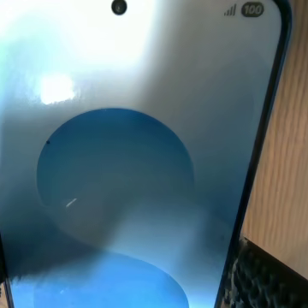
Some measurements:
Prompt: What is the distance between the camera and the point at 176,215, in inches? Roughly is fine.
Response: About 3 in.

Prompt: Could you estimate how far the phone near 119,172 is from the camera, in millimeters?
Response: About 76 mm.

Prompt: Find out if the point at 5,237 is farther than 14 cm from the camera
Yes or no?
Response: No.

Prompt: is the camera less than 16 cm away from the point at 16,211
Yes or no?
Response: Yes.

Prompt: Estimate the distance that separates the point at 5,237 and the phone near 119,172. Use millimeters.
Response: About 44 mm.

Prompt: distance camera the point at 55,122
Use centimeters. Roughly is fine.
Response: About 7 cm.

